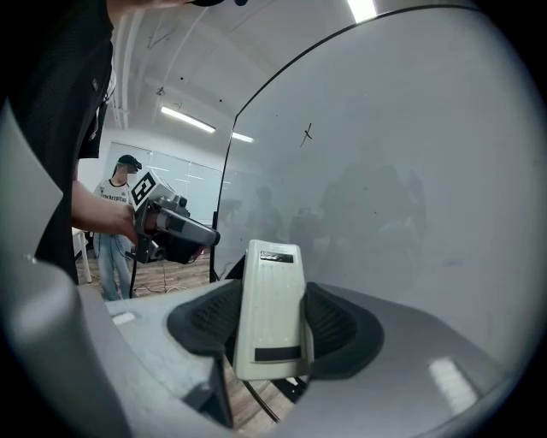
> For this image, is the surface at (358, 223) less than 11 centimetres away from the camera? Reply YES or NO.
NO
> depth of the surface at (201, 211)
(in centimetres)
381.5 centimetres
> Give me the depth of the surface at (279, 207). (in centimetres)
28.8 centimetres
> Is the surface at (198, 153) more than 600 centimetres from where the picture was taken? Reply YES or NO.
NO
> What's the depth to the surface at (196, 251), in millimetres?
201 millimetres
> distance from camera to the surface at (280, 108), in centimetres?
33.2 centimetres
